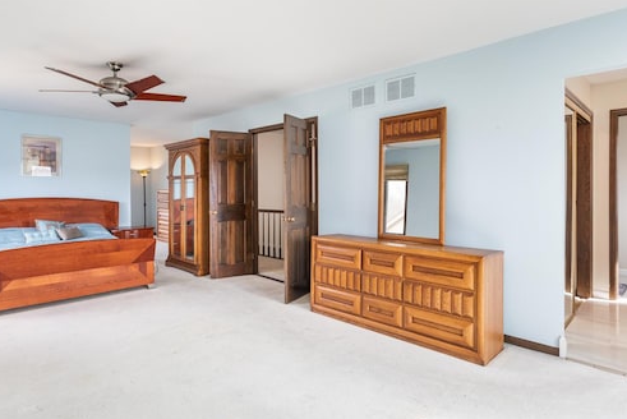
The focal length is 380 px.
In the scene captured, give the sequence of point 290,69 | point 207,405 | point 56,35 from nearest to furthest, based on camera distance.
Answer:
point 207,405 < point 56,35 < point 290,69

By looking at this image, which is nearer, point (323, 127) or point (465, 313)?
point (465, 313)

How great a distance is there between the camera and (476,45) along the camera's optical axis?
11.3 feet

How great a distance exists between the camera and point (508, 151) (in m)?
3.36

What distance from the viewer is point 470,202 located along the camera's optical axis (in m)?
3.57

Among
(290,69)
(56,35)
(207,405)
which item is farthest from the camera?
(290,69)

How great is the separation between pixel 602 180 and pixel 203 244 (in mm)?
5374

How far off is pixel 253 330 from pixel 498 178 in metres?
2.59

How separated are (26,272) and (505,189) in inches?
189

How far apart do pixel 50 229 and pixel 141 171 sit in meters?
5.54

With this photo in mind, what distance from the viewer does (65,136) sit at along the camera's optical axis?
20.4 feet

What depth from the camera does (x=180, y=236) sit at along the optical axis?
631 cm

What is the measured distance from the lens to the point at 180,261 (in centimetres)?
627

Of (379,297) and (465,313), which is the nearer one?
(465,313)

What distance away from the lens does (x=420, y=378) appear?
272cm

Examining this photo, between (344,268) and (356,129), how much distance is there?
1.64 meters

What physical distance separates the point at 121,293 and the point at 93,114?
10.2ft

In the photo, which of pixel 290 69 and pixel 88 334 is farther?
pixel 290 69

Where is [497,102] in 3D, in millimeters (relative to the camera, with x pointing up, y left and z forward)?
(937, -1599, 3400)

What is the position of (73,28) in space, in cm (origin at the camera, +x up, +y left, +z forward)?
(142, 189, 286)

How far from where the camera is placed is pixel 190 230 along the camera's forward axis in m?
6.13

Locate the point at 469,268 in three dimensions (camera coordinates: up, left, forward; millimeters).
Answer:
(-450, -1185, 3009)

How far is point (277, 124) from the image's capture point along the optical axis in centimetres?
545
